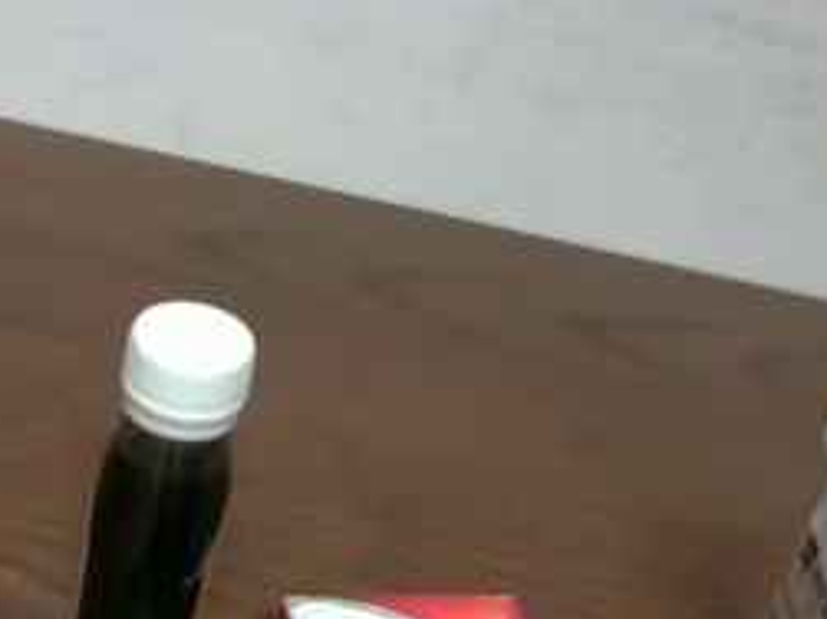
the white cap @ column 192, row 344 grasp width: 0.027 metres
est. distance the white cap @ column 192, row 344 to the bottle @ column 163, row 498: 0.039 metres
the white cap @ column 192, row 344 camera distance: 0.239 metres
